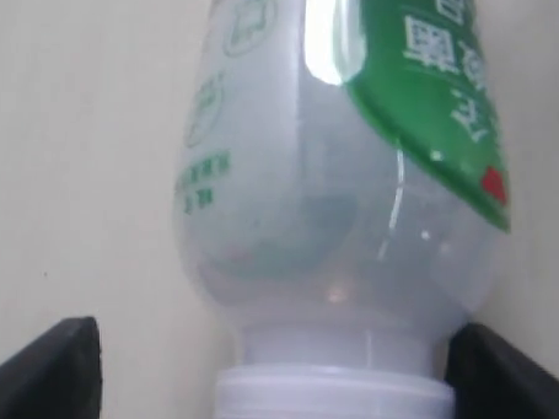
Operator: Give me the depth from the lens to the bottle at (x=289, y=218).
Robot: 92 mm.
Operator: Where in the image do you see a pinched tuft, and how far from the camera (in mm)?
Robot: No pinched tuft in view, so I can't say.
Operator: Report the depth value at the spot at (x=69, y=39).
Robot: 224 mm.
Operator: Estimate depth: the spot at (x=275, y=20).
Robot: 101 mm.
